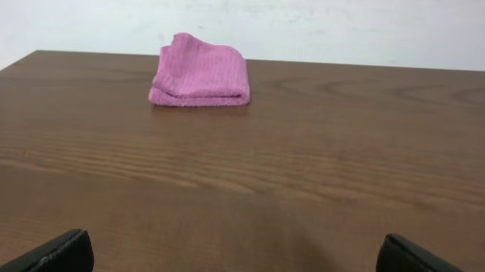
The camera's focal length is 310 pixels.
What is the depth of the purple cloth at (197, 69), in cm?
48.1
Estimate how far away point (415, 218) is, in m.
0.296
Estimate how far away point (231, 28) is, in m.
0.632
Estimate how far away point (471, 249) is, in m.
0.268
